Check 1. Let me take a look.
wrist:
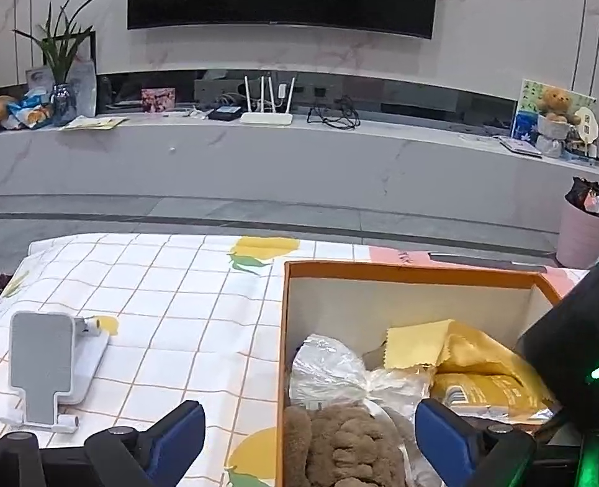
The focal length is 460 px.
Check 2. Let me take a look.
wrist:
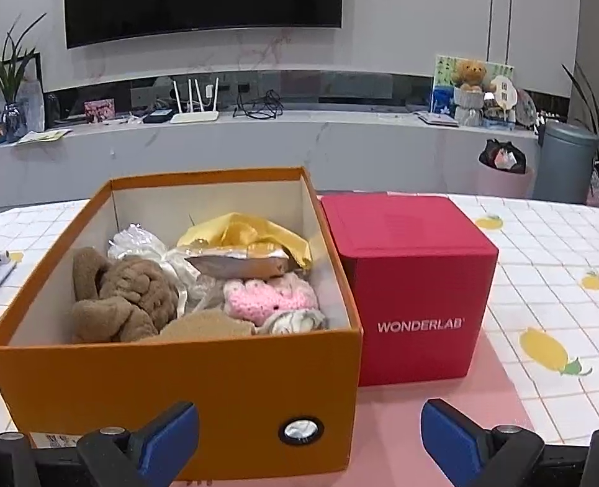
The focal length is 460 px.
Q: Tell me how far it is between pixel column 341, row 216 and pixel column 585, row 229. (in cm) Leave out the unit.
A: 51.0
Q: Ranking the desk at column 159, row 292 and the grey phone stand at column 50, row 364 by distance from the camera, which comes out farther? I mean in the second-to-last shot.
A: desk
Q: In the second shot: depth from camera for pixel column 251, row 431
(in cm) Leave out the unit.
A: 24.9
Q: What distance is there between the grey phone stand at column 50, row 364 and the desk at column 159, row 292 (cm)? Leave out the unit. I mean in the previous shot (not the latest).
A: 18.1
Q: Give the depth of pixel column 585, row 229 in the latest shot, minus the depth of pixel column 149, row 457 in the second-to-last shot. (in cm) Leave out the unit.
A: 55.1
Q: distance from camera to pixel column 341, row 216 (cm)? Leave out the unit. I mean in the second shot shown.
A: 36.7
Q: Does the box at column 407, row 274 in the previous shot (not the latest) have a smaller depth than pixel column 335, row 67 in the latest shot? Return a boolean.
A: true
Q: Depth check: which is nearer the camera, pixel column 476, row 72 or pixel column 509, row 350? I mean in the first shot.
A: pixel column 509, row 350
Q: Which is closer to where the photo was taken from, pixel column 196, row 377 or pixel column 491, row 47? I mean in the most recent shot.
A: pixel column 196, row 377
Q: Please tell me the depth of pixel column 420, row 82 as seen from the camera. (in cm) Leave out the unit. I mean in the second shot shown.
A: 198.6
